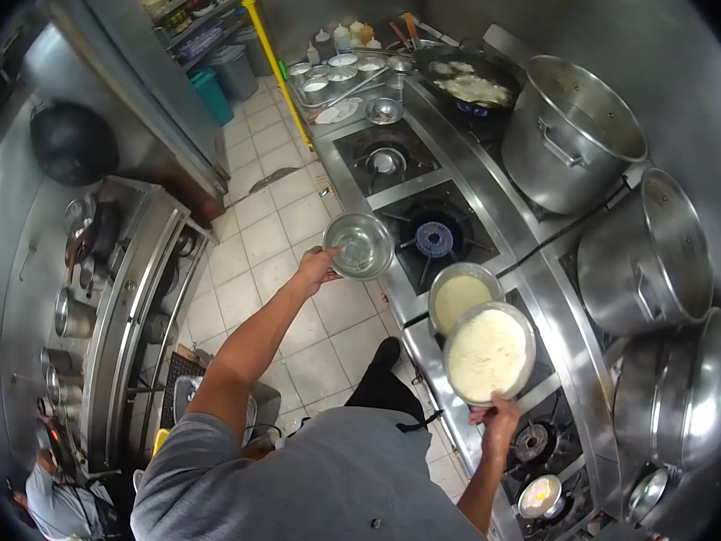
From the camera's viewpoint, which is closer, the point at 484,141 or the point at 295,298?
the point at 295,298

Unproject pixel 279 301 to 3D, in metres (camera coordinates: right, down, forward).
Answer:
(-0.148, 0.056, 0.489)

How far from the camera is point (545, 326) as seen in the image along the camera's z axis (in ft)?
2.291

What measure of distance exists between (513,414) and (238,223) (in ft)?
6.367

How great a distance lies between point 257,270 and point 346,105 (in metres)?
1.156

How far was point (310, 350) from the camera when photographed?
4.885ft

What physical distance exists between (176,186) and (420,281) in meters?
1.591

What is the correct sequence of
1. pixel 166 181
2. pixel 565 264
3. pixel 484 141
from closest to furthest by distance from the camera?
pixel 565 264 → pixel 484 141 → pixel 166 181

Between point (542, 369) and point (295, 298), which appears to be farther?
point (542, 369)

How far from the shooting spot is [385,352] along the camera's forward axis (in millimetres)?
1369

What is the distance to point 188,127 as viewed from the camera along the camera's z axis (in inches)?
55.97

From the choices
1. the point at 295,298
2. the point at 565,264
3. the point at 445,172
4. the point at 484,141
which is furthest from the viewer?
the point at 445,172

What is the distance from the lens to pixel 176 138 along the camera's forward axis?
1296 millimetres

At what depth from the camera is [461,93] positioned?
68.8 cm

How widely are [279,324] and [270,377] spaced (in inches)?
47.55

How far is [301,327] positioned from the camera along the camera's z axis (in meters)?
1.507

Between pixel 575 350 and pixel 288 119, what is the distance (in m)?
2.444

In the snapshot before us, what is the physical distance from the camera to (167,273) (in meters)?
1.751

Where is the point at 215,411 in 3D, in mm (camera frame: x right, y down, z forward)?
(-172, 168, 267)

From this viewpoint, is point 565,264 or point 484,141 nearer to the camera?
point 565,264

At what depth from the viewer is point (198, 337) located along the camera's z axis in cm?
162.8

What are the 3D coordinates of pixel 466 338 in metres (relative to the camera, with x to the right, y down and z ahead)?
(0.205, 0.131, 0.497)

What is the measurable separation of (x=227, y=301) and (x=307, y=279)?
1386mm
